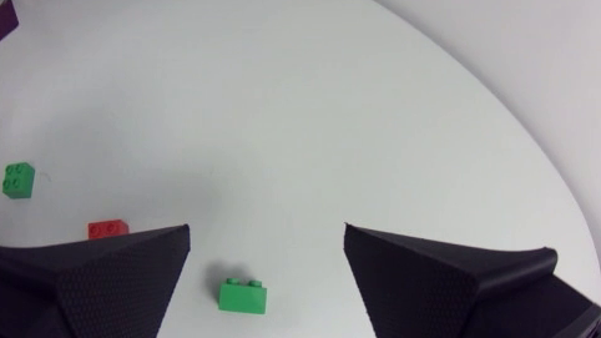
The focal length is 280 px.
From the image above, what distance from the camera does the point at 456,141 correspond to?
0.321 meters

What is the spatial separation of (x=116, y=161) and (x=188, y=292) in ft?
0.450

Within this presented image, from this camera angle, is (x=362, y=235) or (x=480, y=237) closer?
(x=362, y=235)

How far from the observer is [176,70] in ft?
0.927

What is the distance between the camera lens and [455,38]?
16.07 inches

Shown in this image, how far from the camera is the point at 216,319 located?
0.616 feet

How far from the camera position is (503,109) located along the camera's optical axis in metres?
0.387

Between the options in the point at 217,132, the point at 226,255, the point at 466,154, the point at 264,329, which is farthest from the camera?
the point at 466,154

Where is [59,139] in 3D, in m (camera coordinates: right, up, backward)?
(-0.251, 0.029, -0.217)

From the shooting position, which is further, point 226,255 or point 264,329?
point 226,255

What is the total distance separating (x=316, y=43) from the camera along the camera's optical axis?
34.5 centimetres

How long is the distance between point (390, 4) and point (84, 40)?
51.6 cm

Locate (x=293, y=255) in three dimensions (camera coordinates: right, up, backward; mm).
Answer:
(-5, -70, -224)

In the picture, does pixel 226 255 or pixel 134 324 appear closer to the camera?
pixel 134 324

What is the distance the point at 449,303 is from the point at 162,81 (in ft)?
1.024

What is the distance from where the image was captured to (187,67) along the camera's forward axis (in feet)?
0.942

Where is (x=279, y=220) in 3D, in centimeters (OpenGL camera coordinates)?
(-1.7, -4.3, -23.4)

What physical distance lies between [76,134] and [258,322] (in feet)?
0.830

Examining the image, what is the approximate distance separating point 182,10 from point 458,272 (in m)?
0.426

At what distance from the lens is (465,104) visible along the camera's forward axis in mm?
361

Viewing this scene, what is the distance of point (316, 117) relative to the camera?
0.948ft

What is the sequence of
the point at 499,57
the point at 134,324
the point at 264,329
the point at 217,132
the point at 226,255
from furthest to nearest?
1. the point at 499,57
2. the point at 217,132
3. the point at 226,255
4. the point at 264,329
5. the point at 134,324

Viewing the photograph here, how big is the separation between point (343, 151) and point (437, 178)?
0.113m
